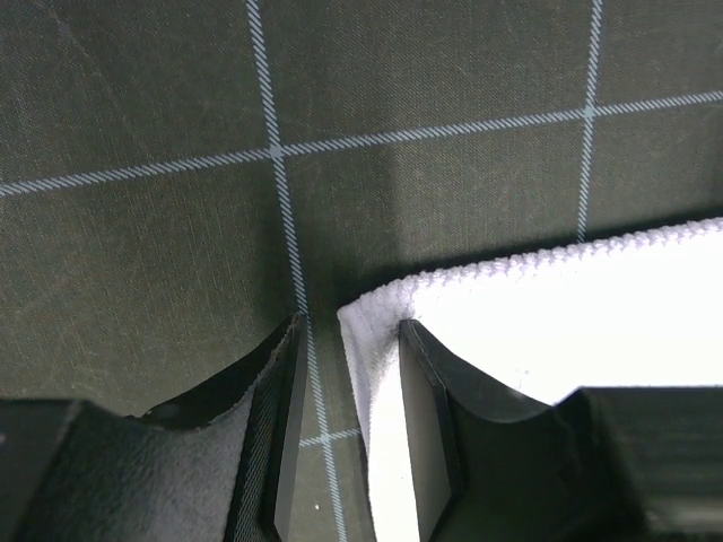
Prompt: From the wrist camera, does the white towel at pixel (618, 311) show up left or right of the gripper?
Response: Right for the white towel at pixel (618, 311).

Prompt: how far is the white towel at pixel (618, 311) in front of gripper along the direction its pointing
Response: 13 mm or so.

